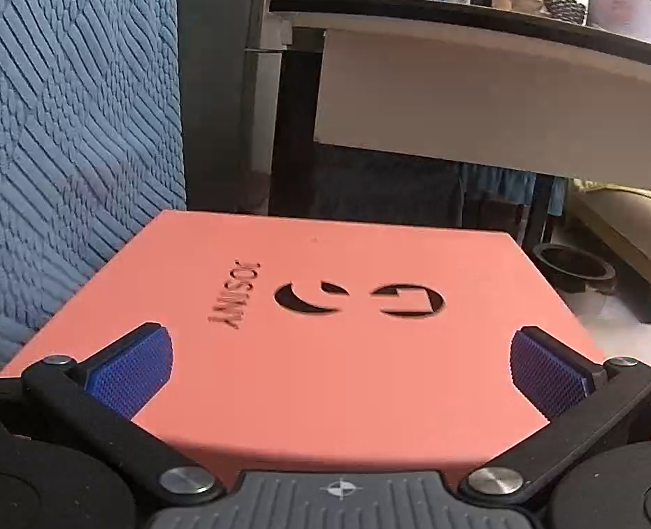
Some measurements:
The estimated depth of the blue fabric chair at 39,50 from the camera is 27.2 cm.
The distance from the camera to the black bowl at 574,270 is 118.2 cm.
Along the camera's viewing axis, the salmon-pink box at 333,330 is 30.5 cm out.
